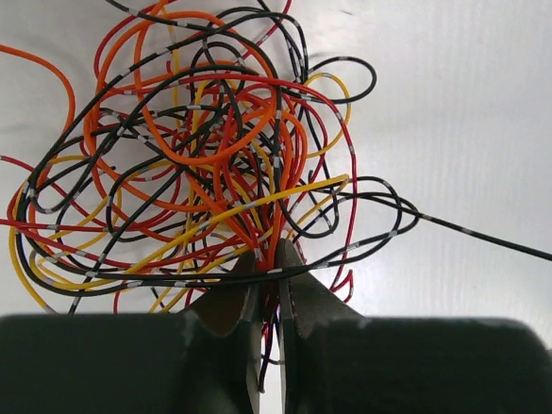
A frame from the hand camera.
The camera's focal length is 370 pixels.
* **farther object (the spot at (105,87) | the spot at (439,240)):** The spot at (439,240).
* **estimated depth of the spot at (464,150):** 17.3 centimetres.
* **more distant: the spot at (90,14) or the spot at (437,194):** The spot at (437,194).
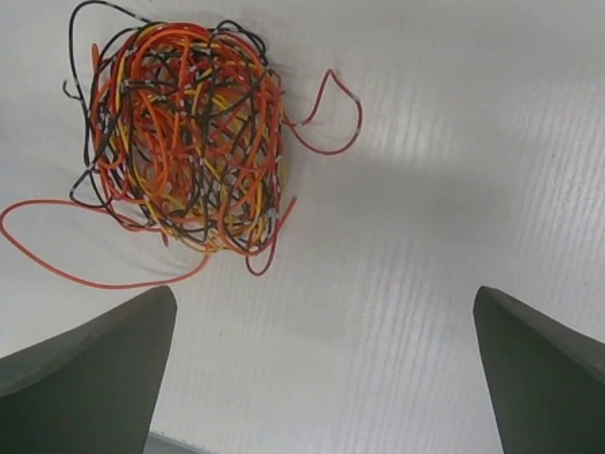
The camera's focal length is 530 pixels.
* **farther object (the spot at (177,238) | the spot at (534,39)):** The spot at (177,238).
* **estimated depth of the spot at (106,370):** 11.0 centimetres.
* **more distant: the spot at (345,368) or the spot at (581,280):** The spot at (345,368).
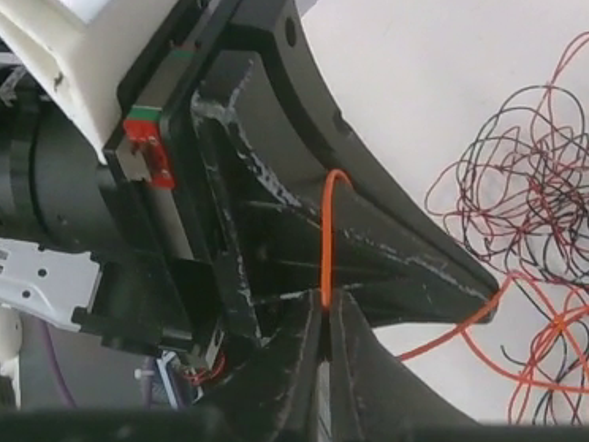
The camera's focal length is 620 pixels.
* **farther object (the spot at (236,45) | the spot at (414,268)):** The spot at (414,268).
* **estimated depth of the spot at (89,281):** 45.7 centimetres.
